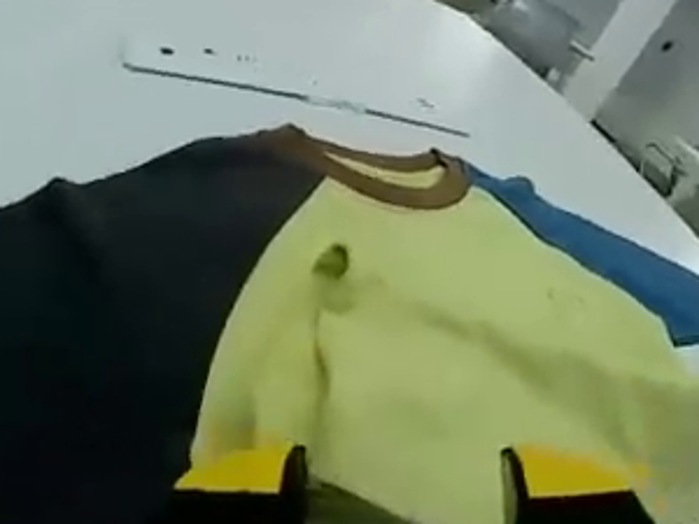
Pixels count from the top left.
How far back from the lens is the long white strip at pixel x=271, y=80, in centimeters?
31.7 centimeters.
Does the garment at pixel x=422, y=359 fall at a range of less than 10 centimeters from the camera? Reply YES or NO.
NO.
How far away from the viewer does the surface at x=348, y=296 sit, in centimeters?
19.7 centimeters.
